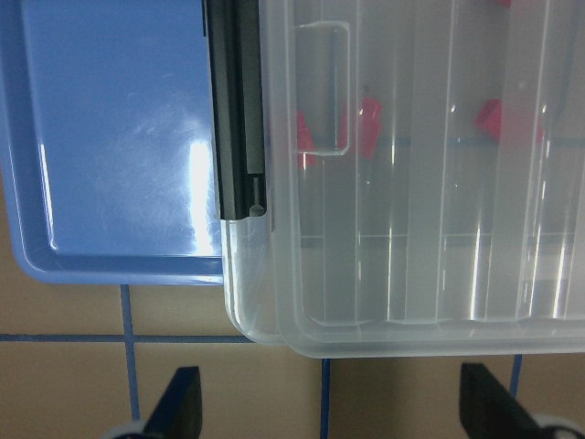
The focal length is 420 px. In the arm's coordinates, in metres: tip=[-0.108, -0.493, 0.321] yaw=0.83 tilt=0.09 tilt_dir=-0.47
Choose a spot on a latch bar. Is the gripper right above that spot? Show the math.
Latch bar: at (236, 109)
Where the gripper would land: (300, 215)
Gap right in the image ≈ -0.046 m
Gap up in the image ≈ 0.106 m
Image right, in the arm's axes = (cos(yaw), sin(yaw)) = (cos(0.83), sin(0.83)) = (0.675, 0.738)
Image up, in the arm's axes = (-sin(yaw), cos(yaw)) = (-0.738, 0.675)
Move = gap right × image right + gap up × image up = -0.046 × (0.675, 0.738) + 0.106 × (-0.738, 0.675) = (-0.109, 0.038) m
Target = tip + move = (-0.108, -0.493) + (-0.109, 0.038) = (-0.217, -0.455) m
Distance to move = √((-0.109)² + 0.038²) = 0.115 m
Lined up (within 0.02 m)? 0.115 ≥ 0.02, so no
